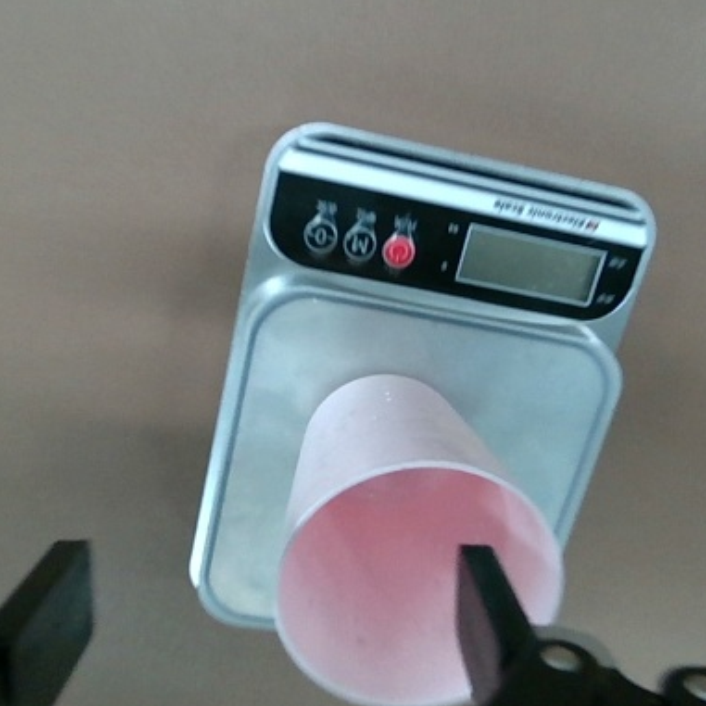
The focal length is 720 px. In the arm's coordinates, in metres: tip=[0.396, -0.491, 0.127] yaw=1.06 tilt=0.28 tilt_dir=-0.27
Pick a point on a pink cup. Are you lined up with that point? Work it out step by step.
Pink cup: at (378, 627)
Spot straight below the gripper: (271, 369)
Gap right in the image ≈ 0.028 m
Gap up in the image ≈ -0.048 m
Image right, in the arm's axes = (cos(yaw), sin(yaw)) = (cos(1.06), sin(1.06)) = (0.489, 0.872)
Image up, in the arm's axes = (-sin(yaw), cos(yaw)) = (-0.872, 0.489)
Move = gap right · image right + gap up · image up = 0.028 · (0.489, 0.872) + (-0.048) · (-0.872, 0.489) = (0.056, 0.001) m
Goal = tip + move = (0.396, -0.491) + (0.056, 0.001) = (0.452, -0.490) m
Length of the move = √(0.056² + 0.001²) = 0.056 m
Lined up (within 0.02 m)? 0.056 ≥ 0.02, so no
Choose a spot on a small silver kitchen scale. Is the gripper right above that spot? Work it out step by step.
Small silver kitchen scale: at (477, 278)
Spot straight below the gripper: (271, 369)
Gap right in the image ≈ 0.078 m
Gap up in the image ≈ 0.027 m
Image right, in the arm's axes = (cos(yaw), sin(yaw)) = (cos(1.06), sin(1.06)) = (0.489, 0.872)
Image up, in the arm's axes = (-sin(yaw), cos(yaw)) = (-0.872, 0.489)
Move = gap right · image right + gap up · image up = 0.078 · (0.489, 0.872) + 0.027 · (-0.872, 0.489) = (0.015, 0.081) m
Goal = tip + move = (0.396, -0.491) + (0.015, 0.081) = (0.411, -0.410) m
Length of the move = √(0.015² + 0.081²) = 0.082 m
Lined up (within 0.02 m)? 0.082 ≥ 0.02, so no
